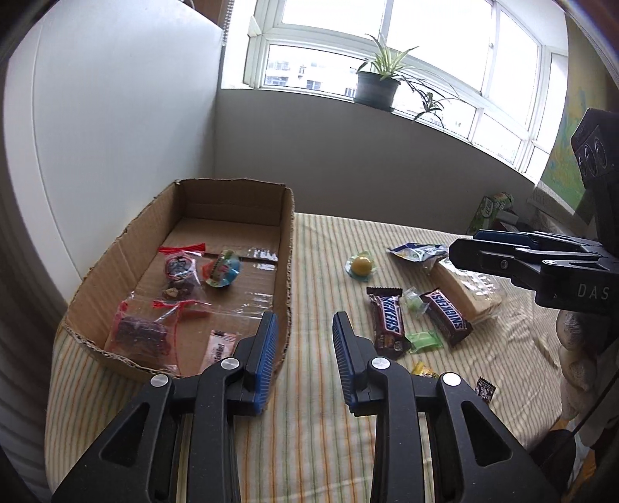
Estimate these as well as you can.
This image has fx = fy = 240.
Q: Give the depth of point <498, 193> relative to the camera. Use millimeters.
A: ~811 mm
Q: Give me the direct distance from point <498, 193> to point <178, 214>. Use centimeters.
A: ~121.8 cm
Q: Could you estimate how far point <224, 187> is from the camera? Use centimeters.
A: ~30.2 cm
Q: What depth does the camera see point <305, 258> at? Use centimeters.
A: ~29.4 cm
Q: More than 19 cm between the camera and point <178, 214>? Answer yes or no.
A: yes
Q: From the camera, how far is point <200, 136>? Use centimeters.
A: ~52.6 cm
